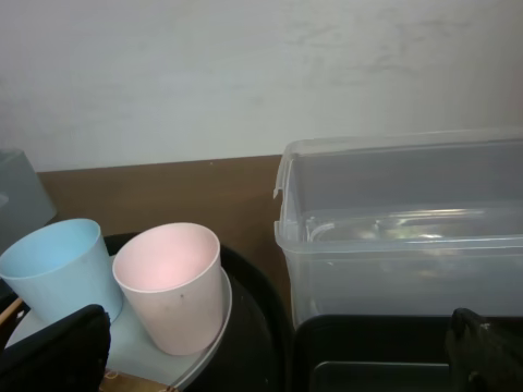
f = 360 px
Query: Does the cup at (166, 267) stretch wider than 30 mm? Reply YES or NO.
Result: YES.
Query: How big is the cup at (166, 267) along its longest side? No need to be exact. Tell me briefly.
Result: 98 mm or so.
